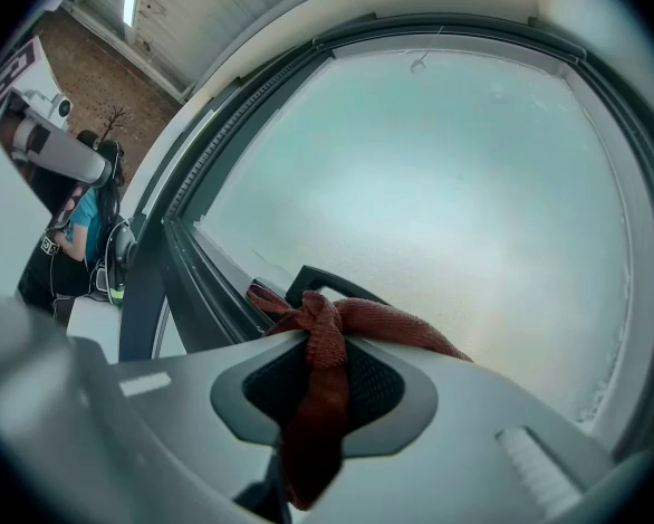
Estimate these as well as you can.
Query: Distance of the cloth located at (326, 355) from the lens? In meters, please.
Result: Approx. 0.087 m.
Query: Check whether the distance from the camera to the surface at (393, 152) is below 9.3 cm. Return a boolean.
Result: False
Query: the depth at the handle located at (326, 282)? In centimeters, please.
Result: Approx. 14.1 cm.
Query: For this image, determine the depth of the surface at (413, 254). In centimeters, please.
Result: Approx. 14.9 cm.
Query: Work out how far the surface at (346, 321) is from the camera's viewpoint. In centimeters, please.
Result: Approx. 9.9 cm.
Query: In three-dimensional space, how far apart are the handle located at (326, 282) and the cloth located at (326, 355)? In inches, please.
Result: Approx. 2.5 in.
